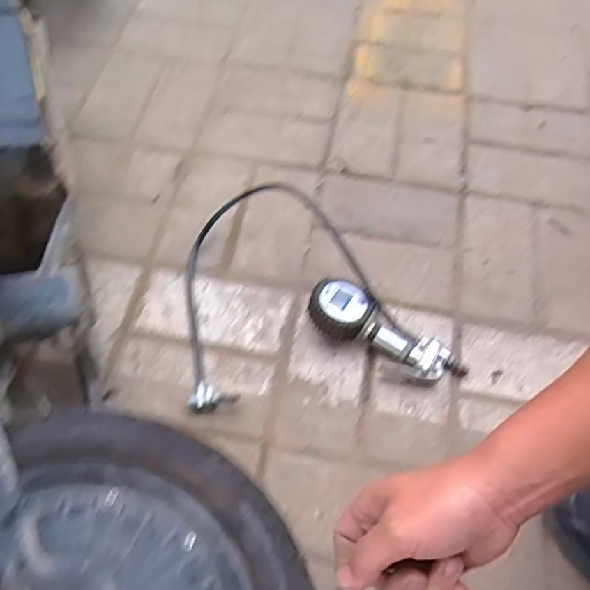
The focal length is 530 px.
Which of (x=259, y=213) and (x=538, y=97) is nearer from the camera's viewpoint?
(x=259, y=213)

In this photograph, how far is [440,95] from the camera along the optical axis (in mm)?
824

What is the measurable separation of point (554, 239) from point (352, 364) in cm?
33.3

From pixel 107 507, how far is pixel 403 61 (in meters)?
0.810

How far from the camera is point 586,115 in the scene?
2.719 ft

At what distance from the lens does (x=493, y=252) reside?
697 millimetres

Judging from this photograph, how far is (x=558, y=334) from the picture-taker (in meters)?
0.640

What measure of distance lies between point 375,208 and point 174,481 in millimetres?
458

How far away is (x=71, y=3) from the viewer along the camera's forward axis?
0.973 meters

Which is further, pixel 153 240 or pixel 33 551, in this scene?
pixel 153 240

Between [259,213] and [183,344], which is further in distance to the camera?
[259,213]

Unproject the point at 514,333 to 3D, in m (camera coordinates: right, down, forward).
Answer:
(0.267, 0.046, 0.643)

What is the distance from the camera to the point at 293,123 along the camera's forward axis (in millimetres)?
792

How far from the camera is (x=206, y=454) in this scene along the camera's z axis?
42.7cm

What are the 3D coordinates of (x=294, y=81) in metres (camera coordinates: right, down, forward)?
(-0.001, -0.330, 0.819)

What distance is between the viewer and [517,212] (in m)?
0.728

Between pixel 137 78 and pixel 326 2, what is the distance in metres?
0.377

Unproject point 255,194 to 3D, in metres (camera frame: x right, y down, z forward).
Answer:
(-0.052, -0.133, 0.699)

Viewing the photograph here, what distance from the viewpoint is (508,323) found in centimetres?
64.7

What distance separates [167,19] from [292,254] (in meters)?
0.531

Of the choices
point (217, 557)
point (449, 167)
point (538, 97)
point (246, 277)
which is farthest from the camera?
point (538, 97)

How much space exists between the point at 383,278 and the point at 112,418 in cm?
38.4

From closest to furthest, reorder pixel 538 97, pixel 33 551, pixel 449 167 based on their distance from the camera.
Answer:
pixel 33 551, pixel 449 167, pixel 538 97
